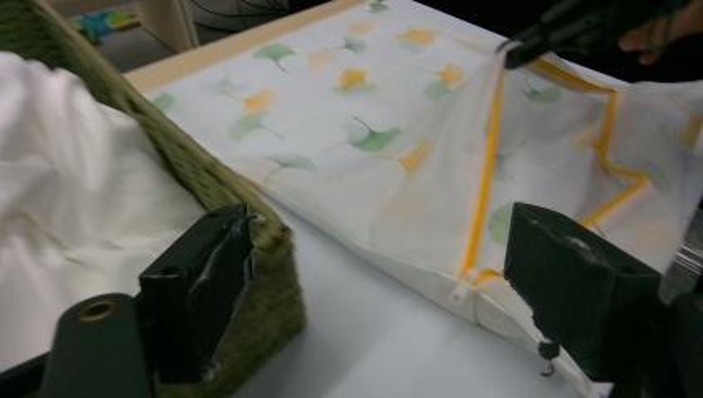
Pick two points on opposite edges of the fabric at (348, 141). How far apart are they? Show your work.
Real size ≈ 55.3 cm
Edges: (160, 88), (682, 235)
Apparent size = √((682 - 160)² + (235 - 88)²) = 542 px
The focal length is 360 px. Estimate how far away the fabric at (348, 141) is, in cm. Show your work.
Distance = focal length · real size / apparent size = 360 · 55.3 / 542 = 36.7 cm
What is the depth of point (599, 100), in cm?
43.4
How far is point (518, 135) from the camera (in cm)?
39.1
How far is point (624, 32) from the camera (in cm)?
30.3
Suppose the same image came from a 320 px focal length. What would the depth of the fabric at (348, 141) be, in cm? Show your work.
Distance = focal length · real size / apparent size = 320 · 55.3 / 542 = 32.6 cm
